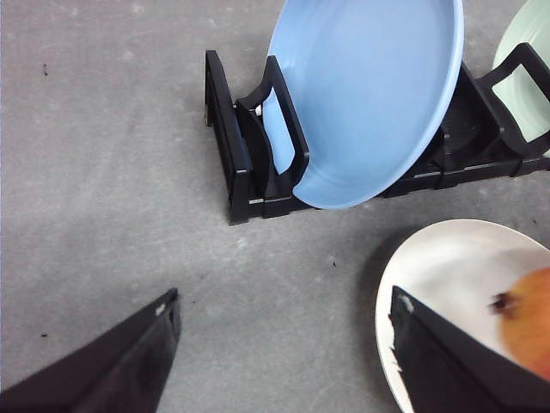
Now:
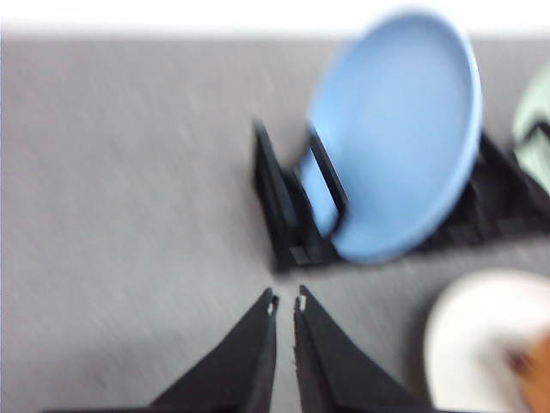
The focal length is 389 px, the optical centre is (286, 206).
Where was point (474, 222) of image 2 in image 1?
[442, 166]
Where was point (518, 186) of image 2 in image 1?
[491, 129]
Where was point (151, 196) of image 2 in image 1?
[91, 132]
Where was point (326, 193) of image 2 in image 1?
[286, 134]
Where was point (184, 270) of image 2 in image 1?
[131, 219]
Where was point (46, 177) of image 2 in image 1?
out of view
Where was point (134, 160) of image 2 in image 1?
[69, 87]
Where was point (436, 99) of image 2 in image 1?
[411, 32]
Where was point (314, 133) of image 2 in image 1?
[275, 63]
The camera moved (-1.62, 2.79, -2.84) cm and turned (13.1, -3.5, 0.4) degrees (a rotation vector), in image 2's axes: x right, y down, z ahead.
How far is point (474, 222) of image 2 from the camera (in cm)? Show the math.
Match in image 1: (442, 166)
Lens distortion: small
With the camera's turn undone = (442, 166) rotated by (-13.1, 3.5, -0.4) degrees = (471, 254)
Parallax in y = 254 − 222 = 32 px
Pixels from centre = 254 − 206 = 48 px
Depth = (focal length × move down − pixels from centre × move ahead) ÷ parallax = (389 × 2.79 − 48 × (-2.84)) ÷ 32 = (1085.31 − (-136.32)) ÷ 32 = 1221.63 ÷ 32 = 38.2 cm
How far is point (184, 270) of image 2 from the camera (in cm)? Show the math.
Match in image 1: (131, 219)
Lens distortion: small
With the camera's turn undone = (131, 219) rotated by (-13.1, 3.5, -0.4) degrees = (154, 310)
Parallax in y = 310 − 270 = 40 px
Pixels from centre = 310 − 206 = 104 px
Depth = (focal length × move down − pixels from centre × move ahead) ÷ parallax = (389 × 2.79 − 104 × (-2.84)) ÷ 40 = (1085.31 − (-295.36)) ÷ 40 = 1380.67 ÷ 40 = 34.5 cm
